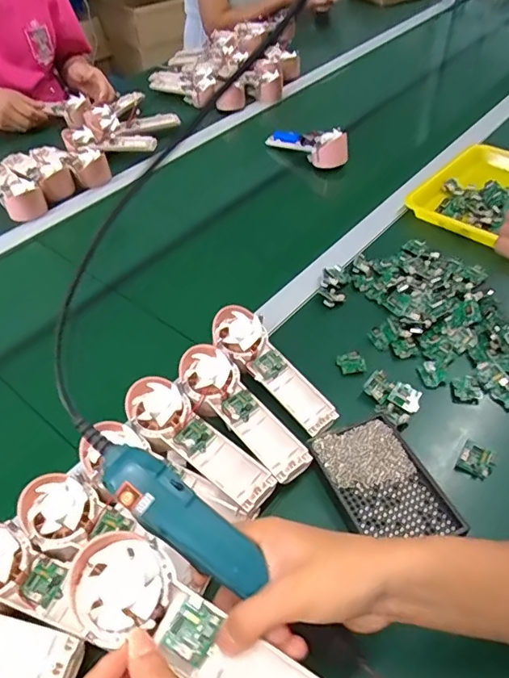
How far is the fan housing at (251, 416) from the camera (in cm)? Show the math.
Edge pixels: (186, 350), (296, 478)
True size ≈ 17.6 cm
Size in pixels = √((296 − 186)² + (478 − 350)²) = 169 px
Focal length ≈ 490 px
Distance = focal length × true size / size in pixels = 490 × 17.6 / 169 = 51.0 cm
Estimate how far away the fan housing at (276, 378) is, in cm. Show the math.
Edge pixels: (217, 311), (334, 422)
True size ≈ 18.3 cm
Size in pixels = √((334 − 217)² + (422 − 311)²) = 161 px
Distance = focal length × true size / size in pixels = 490 × 18.3 / 161 = 55.7 cm
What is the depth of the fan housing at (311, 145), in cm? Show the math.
Edge pixels: (265, 144), (347, 141)
True size ≈ 15.3 cm
Size in pixels = √((347 − 265)² + (144 − 141)²) = 82 px
Distance = focal length × true size / size in pixels = 490 × 15.3 / 82 = 91.4 cm
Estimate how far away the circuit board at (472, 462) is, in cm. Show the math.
Edge pixels: (459, 454), (493, 470)
True size ≈ 3.7 cm
Size in pixels = √((493 − 459)² + (470 − 454)²) = 38 px
Distance = focal length × true size / size in pixels = 490 × 3.7 / 38 = 47.7 cm
